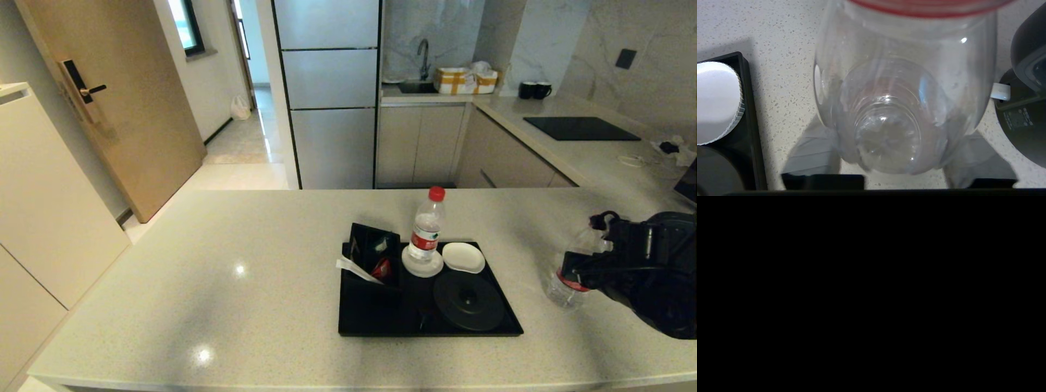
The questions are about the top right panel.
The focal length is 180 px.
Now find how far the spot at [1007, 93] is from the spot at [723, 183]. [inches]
Roughly 11.8in

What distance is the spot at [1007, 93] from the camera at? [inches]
Roughly 7.3in

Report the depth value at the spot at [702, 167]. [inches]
Roughly 6.5in

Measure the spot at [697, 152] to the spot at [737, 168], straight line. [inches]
Roughly 1.6in

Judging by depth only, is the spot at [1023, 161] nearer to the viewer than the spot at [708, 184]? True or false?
False

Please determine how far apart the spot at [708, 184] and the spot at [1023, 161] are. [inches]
Roughly 12.7in

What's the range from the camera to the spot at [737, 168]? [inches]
Roughly 6.7in

